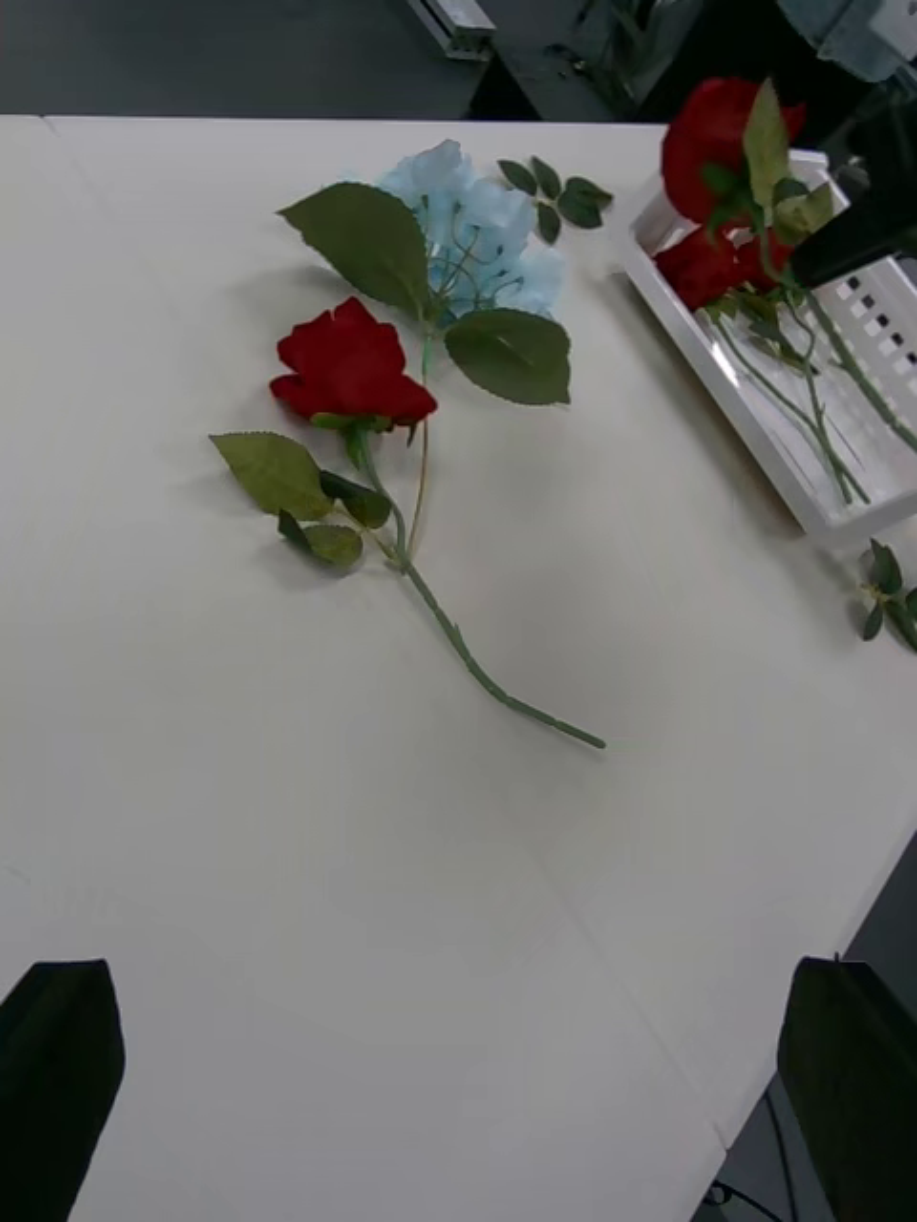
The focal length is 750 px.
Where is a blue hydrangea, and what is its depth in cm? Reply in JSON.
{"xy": [476, 243], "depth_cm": 51.9}
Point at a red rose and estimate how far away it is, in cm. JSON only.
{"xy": [354, 363], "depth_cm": 42.5}
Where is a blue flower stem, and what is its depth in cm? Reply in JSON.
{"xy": [402, 562], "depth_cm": 44.7}
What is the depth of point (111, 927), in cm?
30.5
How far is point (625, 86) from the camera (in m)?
2.07
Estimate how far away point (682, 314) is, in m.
0.65
